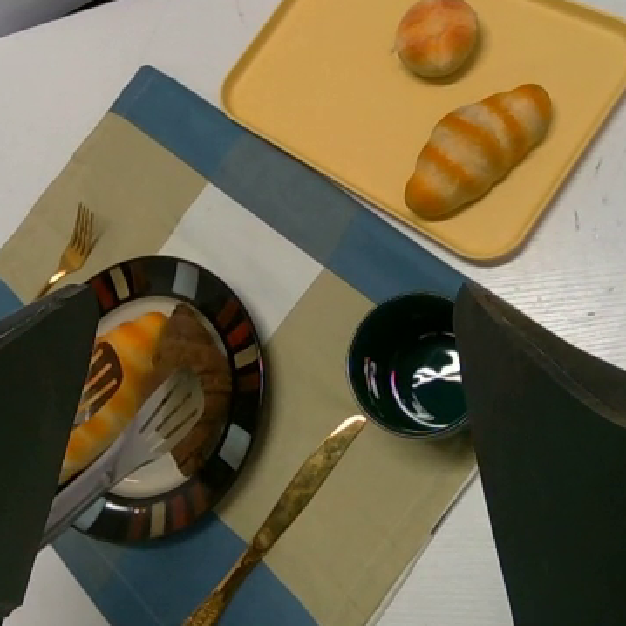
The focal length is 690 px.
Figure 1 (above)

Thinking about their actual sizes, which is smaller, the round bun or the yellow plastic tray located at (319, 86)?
The round bun

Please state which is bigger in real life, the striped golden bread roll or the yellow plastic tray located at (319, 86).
The yellow plastic tray

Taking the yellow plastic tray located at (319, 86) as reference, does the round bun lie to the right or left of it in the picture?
Right

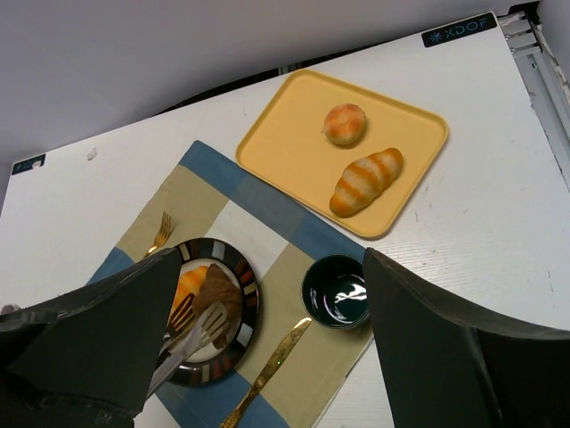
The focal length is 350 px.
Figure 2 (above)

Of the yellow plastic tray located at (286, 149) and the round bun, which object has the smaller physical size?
The round bun

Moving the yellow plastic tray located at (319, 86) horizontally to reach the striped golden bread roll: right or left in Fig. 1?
Right

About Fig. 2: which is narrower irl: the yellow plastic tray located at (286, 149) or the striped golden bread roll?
The striped golden bread roll

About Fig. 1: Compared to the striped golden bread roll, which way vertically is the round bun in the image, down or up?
Up

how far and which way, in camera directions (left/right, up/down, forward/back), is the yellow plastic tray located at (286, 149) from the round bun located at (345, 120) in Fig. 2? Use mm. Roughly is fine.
Left by 91 mm / down by 32 mm / forward by 62 mm

